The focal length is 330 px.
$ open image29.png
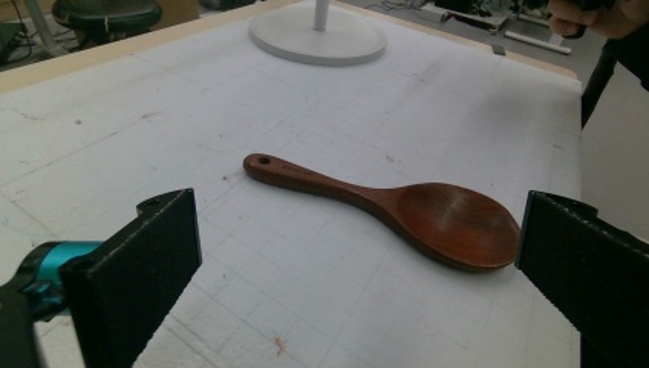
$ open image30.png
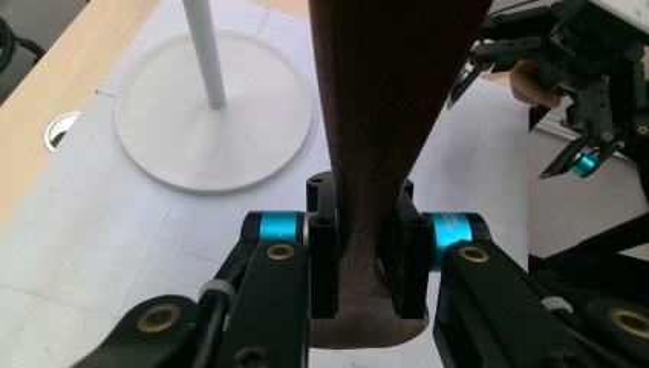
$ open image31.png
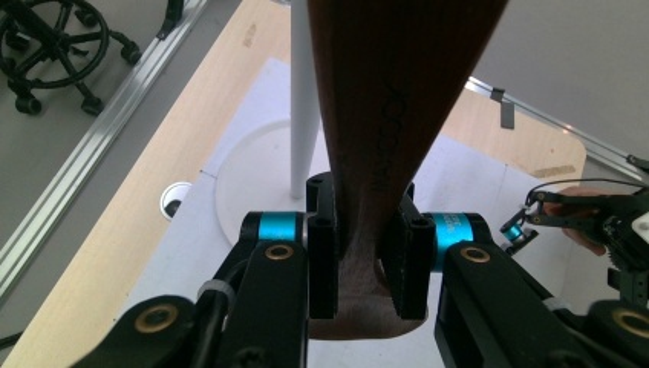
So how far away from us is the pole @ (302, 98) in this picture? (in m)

0.176 m

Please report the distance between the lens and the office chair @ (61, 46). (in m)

0.986 m

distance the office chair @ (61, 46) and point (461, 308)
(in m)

1.304 m

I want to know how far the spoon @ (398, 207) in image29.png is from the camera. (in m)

0.244 m

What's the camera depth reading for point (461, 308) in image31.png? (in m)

0.062 m

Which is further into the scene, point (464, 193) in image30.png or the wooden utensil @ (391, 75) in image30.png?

Point (464, 193) in image30.png

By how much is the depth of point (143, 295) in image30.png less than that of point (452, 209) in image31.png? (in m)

0.164 m

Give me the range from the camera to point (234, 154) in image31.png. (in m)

0.435 m

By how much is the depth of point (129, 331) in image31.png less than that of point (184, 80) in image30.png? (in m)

0.316 m

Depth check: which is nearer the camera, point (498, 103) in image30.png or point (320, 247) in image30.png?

Point (320, 247) in image30.png

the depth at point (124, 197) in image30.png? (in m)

0.320 m

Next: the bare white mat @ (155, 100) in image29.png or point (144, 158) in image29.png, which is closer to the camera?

Point (144, 158) in image29.png

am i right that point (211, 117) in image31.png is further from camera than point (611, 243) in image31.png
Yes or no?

Yes

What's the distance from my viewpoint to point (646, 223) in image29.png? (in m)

1.230 m

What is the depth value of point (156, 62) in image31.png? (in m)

1.127 m

